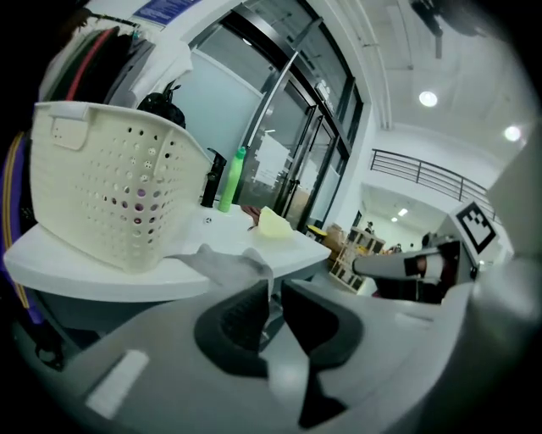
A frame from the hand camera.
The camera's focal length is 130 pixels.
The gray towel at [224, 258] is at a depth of 0.177 m.
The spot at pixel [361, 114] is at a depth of 2.734 m.
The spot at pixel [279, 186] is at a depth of 1.784 m.
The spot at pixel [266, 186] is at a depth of 1.614 m.
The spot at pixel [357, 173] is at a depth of 3.065 m.
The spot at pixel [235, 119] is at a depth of 1.063 m.
